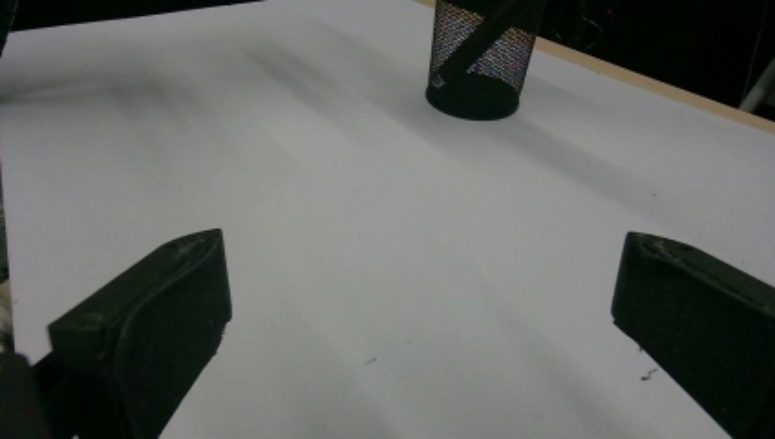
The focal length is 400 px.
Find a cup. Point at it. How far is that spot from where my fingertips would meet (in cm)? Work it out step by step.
Where the fingertips would meet: at (418, 242), depth ≈ 11.2 cm
Cup: at (481, 59), depth ≈ 29.9 cm
Forward = object depth − fingertip depth = 29.9 − 11.2 = 18.7 cm
Right of the fingertips ≈ 6.3 cm
Down from the fingertips ≈ -12.7 cm
Straight-line distance = √(forward² + right² + down²) = √(18.7² + 6.3² + (-12.7)²) = 23.5 cm
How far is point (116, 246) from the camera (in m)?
0.215
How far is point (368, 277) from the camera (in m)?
0.205
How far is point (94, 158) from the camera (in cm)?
27.3
